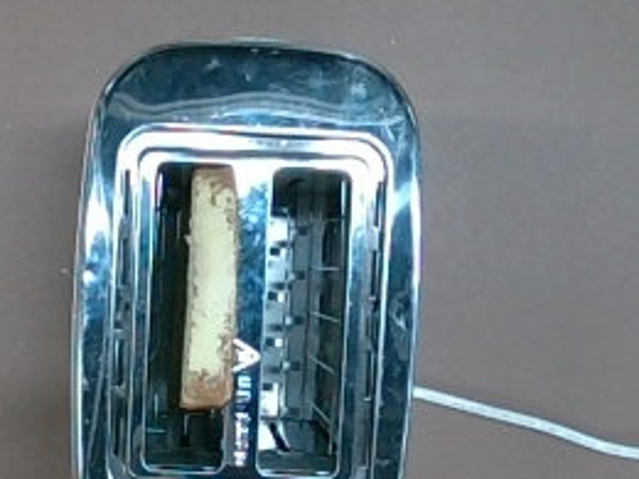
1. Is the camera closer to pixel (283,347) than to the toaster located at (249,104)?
no
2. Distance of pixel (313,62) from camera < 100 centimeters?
yes
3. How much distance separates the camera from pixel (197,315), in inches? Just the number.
16.2
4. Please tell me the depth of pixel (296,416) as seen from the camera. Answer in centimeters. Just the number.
50.4
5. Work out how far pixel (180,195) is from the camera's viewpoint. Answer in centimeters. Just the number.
43.4
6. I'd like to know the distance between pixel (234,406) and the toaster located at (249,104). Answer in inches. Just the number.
5.3
